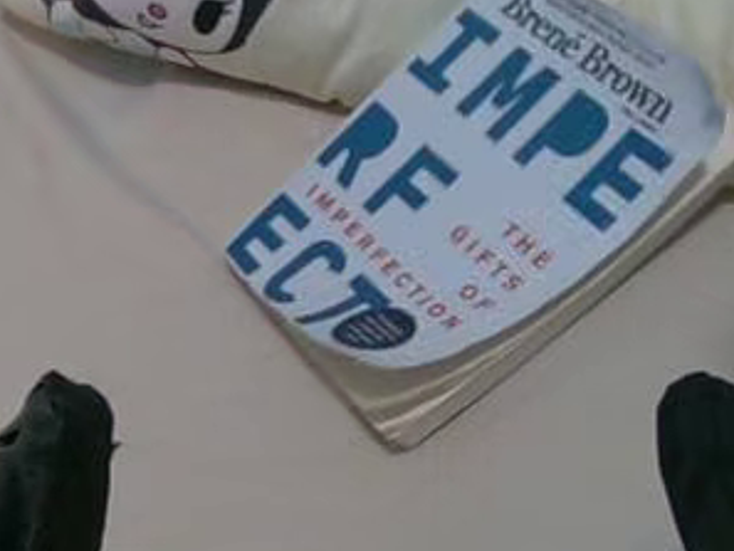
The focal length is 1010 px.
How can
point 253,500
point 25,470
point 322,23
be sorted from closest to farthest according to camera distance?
point 25,470, point 253,500, point 322,23

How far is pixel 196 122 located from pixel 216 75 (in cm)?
3.4

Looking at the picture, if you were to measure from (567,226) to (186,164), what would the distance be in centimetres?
20.4

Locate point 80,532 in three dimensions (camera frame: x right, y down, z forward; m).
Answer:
(-0.027, 0.024, 0.093)

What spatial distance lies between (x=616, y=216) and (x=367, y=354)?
11.3 cm

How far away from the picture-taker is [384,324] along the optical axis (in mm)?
410

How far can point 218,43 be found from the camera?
51.6 centimetres

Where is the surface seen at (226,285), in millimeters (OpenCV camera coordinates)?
(-65, 5, 468)

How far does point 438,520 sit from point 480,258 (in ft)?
0.354

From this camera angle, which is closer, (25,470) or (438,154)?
(25,470)

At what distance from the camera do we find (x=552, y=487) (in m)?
0.389

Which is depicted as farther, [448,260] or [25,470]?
[448,260]

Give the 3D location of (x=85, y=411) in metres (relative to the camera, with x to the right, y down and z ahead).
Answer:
(-0.028, 0.014, 0.099)

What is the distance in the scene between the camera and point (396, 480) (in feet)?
1.307

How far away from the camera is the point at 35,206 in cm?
52.4

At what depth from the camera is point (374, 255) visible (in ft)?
1.449

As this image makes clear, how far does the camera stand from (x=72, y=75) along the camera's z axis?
582 mm

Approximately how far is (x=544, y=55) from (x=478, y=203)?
0.072 m

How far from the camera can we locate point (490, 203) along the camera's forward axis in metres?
0.433

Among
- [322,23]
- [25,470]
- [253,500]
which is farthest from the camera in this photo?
[322,23]

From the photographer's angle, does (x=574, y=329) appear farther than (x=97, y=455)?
Yes

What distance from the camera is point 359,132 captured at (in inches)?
18.54

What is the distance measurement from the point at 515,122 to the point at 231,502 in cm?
20.0
